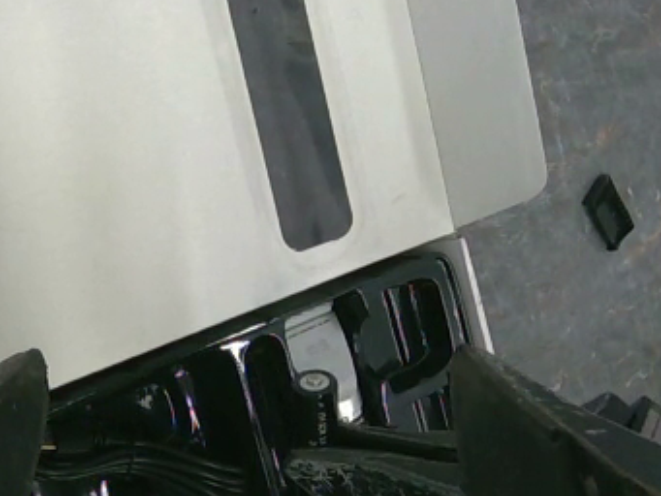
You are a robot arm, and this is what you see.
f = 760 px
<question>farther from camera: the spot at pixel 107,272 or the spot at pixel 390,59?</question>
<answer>the spot at pixel 390,59</answer>
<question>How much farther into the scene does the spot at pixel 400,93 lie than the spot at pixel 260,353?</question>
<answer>approximately 5.4 centimetres</answer>
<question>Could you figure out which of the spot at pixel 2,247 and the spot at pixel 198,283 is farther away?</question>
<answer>the spot at pixel 198,283</answer>
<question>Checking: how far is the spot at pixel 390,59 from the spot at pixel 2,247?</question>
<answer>approximately 21.9 centimetres</answer>
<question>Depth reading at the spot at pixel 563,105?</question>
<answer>approximately 60.9 centimetres</answer>
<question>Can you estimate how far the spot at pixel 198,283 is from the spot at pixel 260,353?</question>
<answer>approximately 5.2 centimetres</answer>
